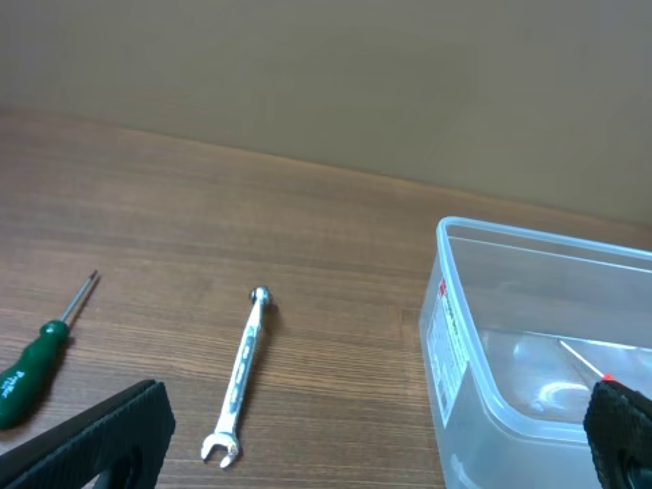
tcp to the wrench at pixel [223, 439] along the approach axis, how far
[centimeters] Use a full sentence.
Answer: The gripper's remaining advance to be level with the wrench at pixel [223, 439] is 10.2 cm.
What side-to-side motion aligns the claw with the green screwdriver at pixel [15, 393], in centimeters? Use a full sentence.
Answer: Centering the tool tip on the green screwdriver at pixel [15, 393] calls for a sideways translation of 19.9 cm to the left.
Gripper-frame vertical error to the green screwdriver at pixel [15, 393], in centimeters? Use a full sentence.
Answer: For the arm to point straight at the green screwdriver at pixel [15, 393], its up/down shift in the gripper's own frame is 10.4 cm down.
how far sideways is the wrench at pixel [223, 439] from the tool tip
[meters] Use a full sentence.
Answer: Seen from the wrist camera, the wrench at pixel [223, 439] is offset from the fingertips by 0.089 m to the left.
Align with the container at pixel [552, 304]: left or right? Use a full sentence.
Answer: To grasp the container at pixel [552, 304], the jaws have to slide right.
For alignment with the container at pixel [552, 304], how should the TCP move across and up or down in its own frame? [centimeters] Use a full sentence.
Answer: To center the container at pixel [552, 304] on the tool axis, the gripper moves 14.4 cm to the right and 13.9 cm down.
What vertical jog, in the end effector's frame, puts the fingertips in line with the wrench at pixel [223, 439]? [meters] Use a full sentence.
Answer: The up/down move of the end effector in its own frame that lines it up with the wrench at pixel [223, 439] is 0.134 m down.
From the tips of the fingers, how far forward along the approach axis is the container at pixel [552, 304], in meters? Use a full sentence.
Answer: Along the gripper's pointing direction, the container at pixel [552, 304] lies ahead of the fingertips by 0.245 m.
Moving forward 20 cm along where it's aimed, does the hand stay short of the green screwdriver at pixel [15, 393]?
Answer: no
